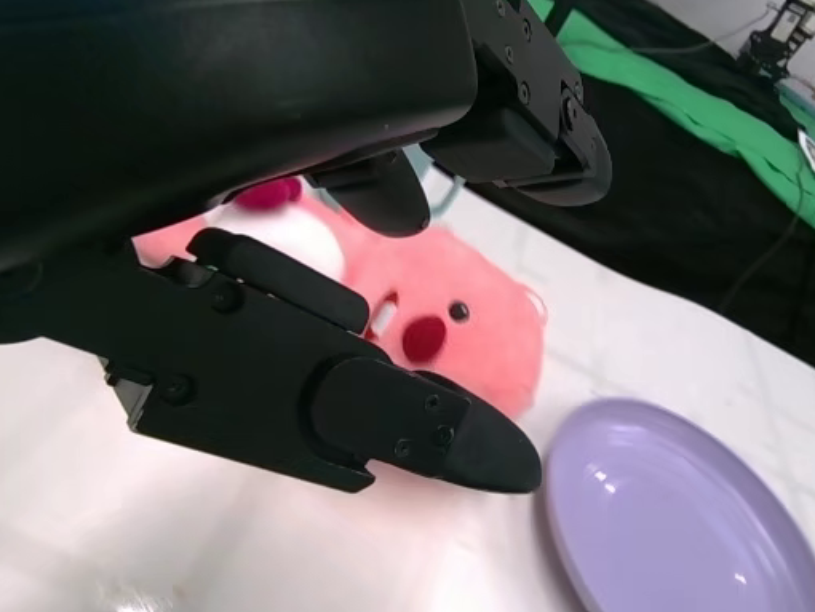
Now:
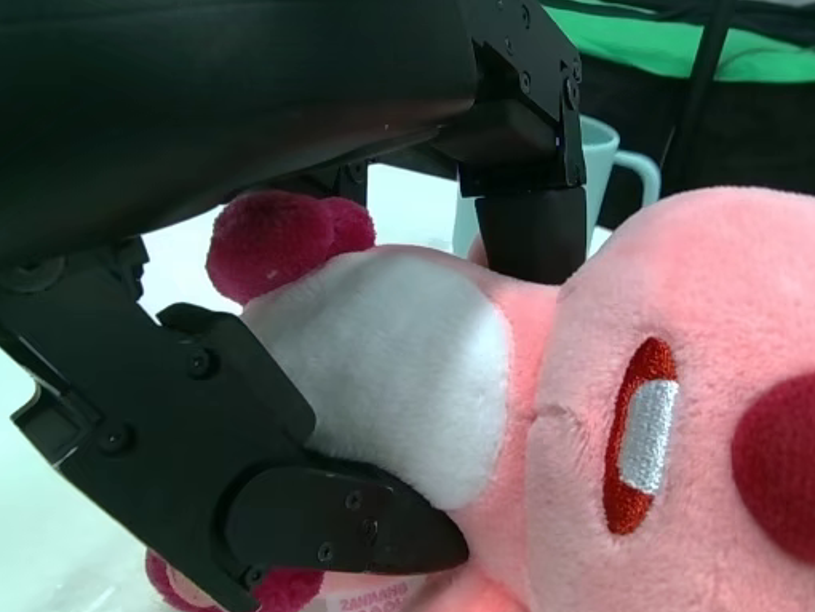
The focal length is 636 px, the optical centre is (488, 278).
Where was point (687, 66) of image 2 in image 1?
hidden
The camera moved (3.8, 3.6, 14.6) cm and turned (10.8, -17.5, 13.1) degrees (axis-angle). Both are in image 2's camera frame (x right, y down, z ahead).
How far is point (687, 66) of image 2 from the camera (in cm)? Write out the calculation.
Match in image 1: hidden, so can't triangulate
Depth ≈ 70.7 cm
